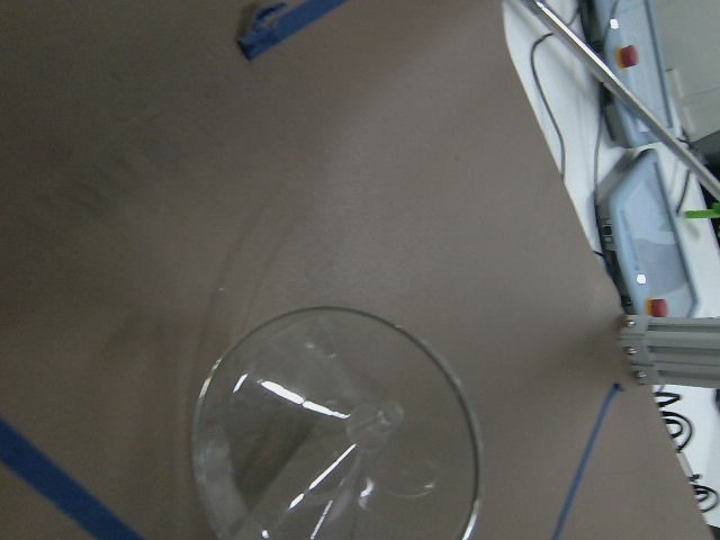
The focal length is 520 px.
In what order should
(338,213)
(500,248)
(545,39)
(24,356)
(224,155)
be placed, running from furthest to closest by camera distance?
1. (545,39)
2. (500,248)
3. (338,213)
4. (224,155)
5. (24,356)

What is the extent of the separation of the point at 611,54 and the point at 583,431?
52.3 cm

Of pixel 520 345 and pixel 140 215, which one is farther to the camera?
pixel 520 345

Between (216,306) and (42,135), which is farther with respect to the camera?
(216,306)

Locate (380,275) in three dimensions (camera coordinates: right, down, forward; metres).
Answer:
(0.011, 0.002, 0.290)

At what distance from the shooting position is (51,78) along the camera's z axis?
0.186 metres

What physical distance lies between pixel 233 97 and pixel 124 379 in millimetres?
129

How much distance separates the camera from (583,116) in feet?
2.237

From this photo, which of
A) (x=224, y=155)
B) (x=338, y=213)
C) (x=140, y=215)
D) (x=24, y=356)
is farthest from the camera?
(x=338, y=213)

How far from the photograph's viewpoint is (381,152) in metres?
0.296

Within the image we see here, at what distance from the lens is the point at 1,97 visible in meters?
0.175

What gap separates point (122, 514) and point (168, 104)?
0.526 feet

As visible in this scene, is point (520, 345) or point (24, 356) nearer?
point (24, 356)

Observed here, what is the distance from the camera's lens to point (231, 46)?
235mm

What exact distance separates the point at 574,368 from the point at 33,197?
1.304ft

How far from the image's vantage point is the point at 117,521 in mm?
191

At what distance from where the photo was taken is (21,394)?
174mm

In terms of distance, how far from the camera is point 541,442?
15.25 inches

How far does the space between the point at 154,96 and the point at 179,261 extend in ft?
0.221

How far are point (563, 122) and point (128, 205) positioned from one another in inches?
22.80

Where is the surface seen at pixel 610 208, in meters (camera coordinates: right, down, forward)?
(0.326, -0.083, 0.681)

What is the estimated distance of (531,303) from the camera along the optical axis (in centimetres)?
39.3

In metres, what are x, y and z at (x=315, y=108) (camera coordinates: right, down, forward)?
(-0.023, -0.084, 0.267)
